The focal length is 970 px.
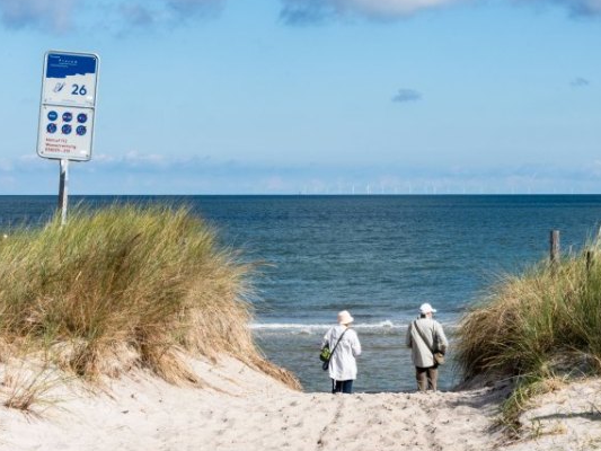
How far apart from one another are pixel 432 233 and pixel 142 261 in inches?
2329

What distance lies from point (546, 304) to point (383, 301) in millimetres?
21714

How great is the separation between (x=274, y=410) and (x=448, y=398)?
1.90 metres

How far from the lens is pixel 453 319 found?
27268 millimetres

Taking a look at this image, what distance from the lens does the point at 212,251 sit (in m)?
14.4

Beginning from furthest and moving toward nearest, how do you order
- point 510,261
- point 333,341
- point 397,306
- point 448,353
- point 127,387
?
point 510,261
point 397,306
point 448,353
point 333,341
point 127,387

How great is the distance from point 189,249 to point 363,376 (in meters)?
7.32

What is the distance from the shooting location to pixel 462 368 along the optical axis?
13.3m

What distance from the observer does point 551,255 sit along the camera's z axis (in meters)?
14.1

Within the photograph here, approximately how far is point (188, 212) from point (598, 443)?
9.04 m

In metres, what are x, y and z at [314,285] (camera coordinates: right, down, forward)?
(0.53, 2.25, 36.04)

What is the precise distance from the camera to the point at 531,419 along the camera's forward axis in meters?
8.34

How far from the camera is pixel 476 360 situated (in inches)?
503

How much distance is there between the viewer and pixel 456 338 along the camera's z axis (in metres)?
13.6

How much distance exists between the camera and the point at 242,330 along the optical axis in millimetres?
14253

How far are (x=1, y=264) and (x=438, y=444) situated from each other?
17.3 ft

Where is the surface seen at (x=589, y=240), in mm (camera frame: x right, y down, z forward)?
(3458, 187, 11312)

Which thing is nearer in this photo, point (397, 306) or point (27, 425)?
point (27, 425)

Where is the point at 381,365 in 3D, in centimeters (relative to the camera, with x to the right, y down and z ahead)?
(174, 301, 2060)

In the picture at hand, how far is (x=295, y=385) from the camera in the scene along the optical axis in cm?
1484

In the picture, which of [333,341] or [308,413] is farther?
[333,341]

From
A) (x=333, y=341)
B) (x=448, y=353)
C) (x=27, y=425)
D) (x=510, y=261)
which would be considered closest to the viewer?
(x=27, y=425)

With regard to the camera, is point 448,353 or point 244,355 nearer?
point 244,355
